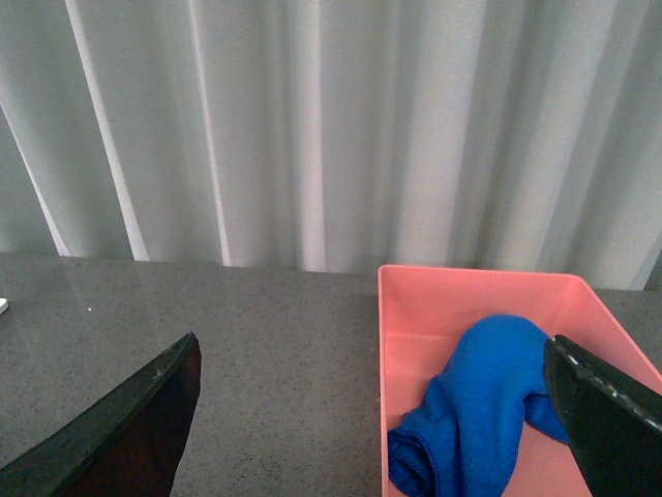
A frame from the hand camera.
Determine the lateral and vertical displacement of the end effector required to align it with the towel at (x=471, y=409) in the tool frame. I need it in centimetres. 11.9 centimeters right, then 24.2 centimeters down
What distance separates the towel at (x=471, y=409) from the camera? I need it in centimetres. 37.5 centimeters
